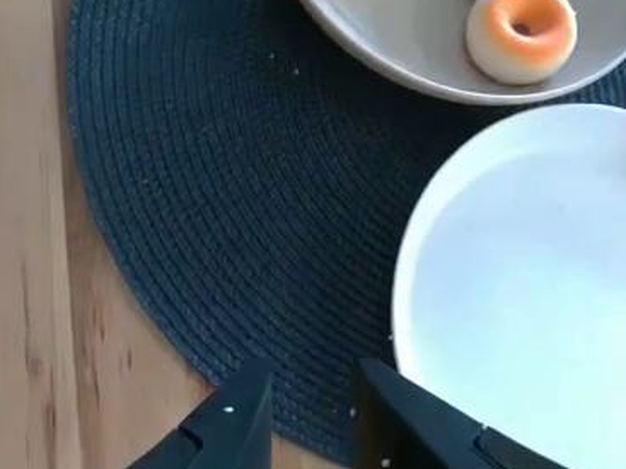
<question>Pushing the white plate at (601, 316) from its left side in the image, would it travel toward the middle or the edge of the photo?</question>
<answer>the edge</answer>
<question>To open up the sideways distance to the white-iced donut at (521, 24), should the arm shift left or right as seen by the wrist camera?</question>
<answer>left</answer>
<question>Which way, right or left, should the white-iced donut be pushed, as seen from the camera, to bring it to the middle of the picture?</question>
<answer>left</answer>
